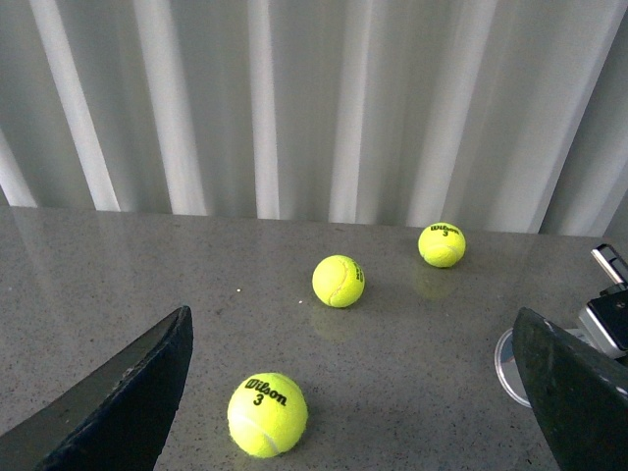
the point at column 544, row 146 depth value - 63.4 cm.
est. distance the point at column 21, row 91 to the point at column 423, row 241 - 68.1 cm.
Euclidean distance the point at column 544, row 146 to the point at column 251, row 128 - 47.8 cm.
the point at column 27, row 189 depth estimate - 70.0 cm.
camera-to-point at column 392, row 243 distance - 66.7 cm.
